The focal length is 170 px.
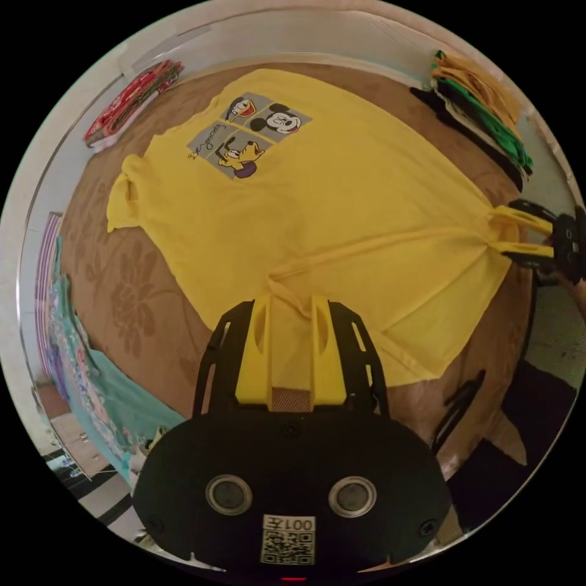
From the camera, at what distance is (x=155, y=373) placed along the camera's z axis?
0.821ft

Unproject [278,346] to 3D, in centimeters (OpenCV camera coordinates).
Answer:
(-2.4, 6.4, 22.7)

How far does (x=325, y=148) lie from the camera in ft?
0.705

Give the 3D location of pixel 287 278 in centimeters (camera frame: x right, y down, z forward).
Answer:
(-1.2, -2.6, 22.5)

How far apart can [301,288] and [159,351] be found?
0.283m

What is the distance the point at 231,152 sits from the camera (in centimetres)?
22.9

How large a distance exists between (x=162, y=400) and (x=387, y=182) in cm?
56.2

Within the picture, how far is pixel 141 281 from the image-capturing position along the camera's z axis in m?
0.253

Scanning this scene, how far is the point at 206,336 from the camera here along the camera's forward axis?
9.43 inches

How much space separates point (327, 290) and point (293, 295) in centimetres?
4.5

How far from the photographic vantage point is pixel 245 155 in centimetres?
22.7

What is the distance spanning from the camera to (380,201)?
0.211 metres

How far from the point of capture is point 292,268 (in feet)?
0.730

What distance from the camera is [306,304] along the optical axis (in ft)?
0.727

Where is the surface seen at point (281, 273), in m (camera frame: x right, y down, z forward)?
(-0.020, -0.032, 0.224)
